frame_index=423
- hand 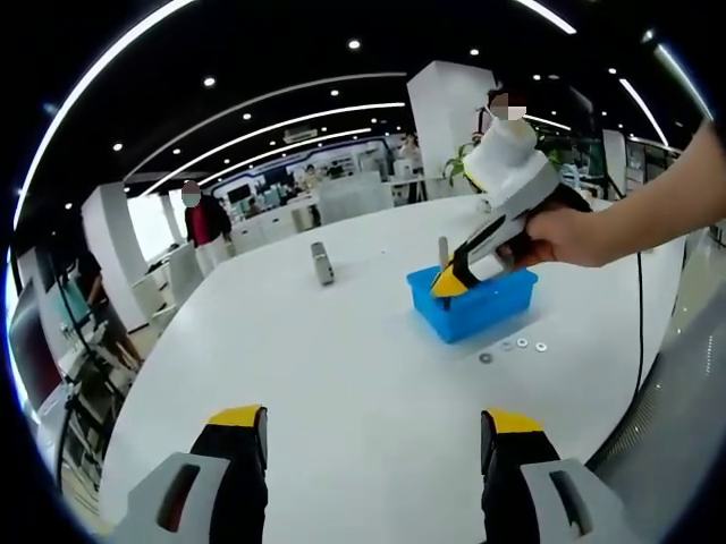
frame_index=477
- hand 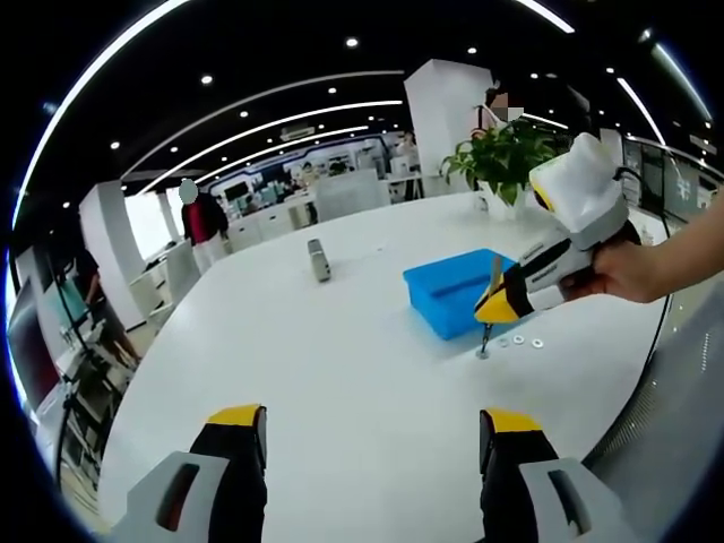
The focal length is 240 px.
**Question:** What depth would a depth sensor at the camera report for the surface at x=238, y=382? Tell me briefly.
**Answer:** Somewhere near 0.29 m.

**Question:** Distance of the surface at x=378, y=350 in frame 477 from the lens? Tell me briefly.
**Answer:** 0.31 m.

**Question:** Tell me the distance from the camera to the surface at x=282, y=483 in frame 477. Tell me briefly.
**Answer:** The depth is 0.16 m.

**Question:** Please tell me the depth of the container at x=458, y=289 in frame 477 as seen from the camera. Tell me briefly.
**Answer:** 0.38 m.

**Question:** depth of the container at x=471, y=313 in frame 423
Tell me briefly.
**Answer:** Looks like 0.28 m.

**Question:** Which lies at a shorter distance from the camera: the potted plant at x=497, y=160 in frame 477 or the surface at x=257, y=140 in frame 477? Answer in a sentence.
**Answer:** The potted plant at x=497, y=160 in frame 477 is closer to the camera.

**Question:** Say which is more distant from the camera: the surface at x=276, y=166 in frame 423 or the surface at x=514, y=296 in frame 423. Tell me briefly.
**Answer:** the surface at x=276, y=166 in frame 423

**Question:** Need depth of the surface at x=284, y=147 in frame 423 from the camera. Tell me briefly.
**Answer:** It's about 4.54 m away.

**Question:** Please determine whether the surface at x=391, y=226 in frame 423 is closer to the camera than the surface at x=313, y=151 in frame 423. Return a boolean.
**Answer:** True

